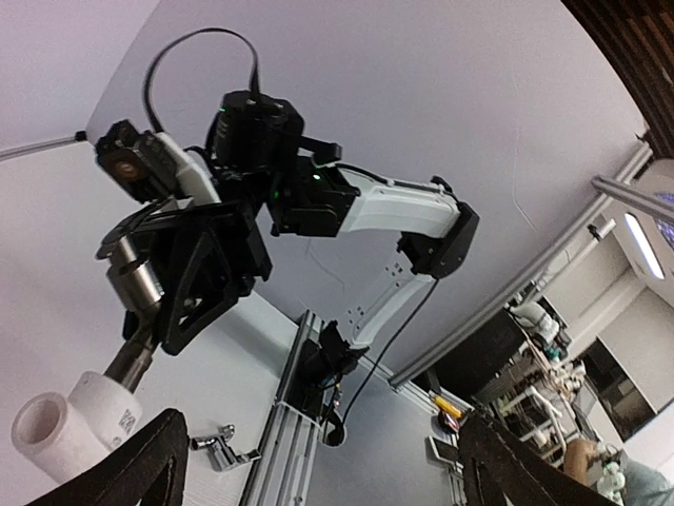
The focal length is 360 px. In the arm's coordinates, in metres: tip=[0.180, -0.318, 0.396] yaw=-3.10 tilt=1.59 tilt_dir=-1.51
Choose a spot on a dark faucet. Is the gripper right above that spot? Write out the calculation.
Dark faucet: pixel (133, 285)
Going straight down, the gripper lands: below the picture
Error right in the picture ~ -0.078 m
Error up in the picture ~ 0.086 m
Picture right, in the arm's axes = (cos(yaw), sin(yaw)) = (cos(-3.10), sin(-3.10)) = (-0.999, -0.042)
Picture up, in the arm's axes = (-sin(yaw), cos(yaw)) = (0.042, -0.999)
Move = error right * picture right + error up * picture up = -0.078 * (-0.999, -0.042) + 0.086 * (0.042, -0.999) = (0.082, -0.083) m
Goal = tip + move = (0.180, -0.318) + (0.082, -0.083) = (0.262, -0.401) m
Length of the move = sqrt(0.082**2 + (-0.083)**2) = 0.117 m
Lined up (within 0.02 m)? 0.117 >= 0.02, so no
